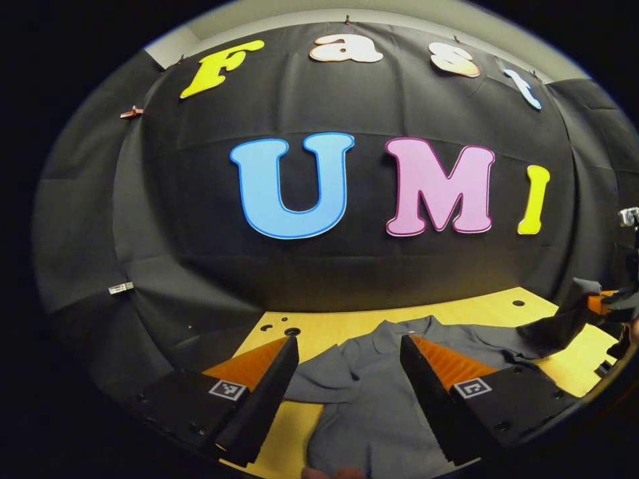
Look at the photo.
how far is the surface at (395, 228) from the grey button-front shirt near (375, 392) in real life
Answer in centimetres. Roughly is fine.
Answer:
46 cm
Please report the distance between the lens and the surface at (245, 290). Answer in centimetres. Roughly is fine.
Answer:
68 cm
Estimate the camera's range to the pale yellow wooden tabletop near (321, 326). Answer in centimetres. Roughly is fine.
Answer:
62 cm
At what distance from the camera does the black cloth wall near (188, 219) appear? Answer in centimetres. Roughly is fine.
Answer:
58 cm
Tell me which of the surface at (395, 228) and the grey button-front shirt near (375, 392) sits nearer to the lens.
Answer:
the grey button-front shirt near (375, 392)
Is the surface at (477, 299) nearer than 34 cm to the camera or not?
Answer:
nope
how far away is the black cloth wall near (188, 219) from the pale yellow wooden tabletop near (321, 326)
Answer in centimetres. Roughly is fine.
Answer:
57 cm
